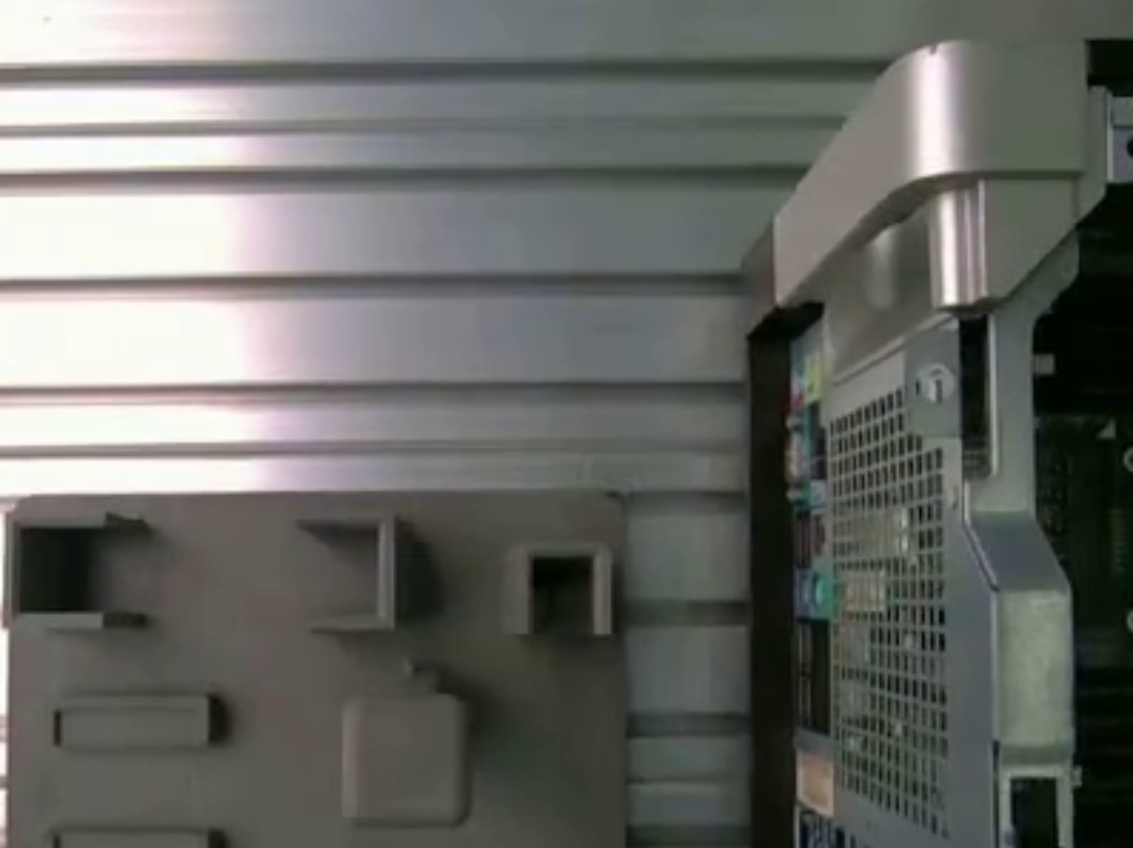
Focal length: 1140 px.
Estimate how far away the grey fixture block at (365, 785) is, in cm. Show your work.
Actual size ≈ 21.6 cm
Edges: (9, 789), (623, 783)
Apparent size = √((623 − 9)² + (789 − 783)²) = 614 px
Depth = focal length × actual size ÷ apparent size = 1140 × 21.6 ÷ 614 = 40.1 cm
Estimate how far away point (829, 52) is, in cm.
41.5
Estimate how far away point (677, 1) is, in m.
0.416
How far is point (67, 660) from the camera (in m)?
0.400
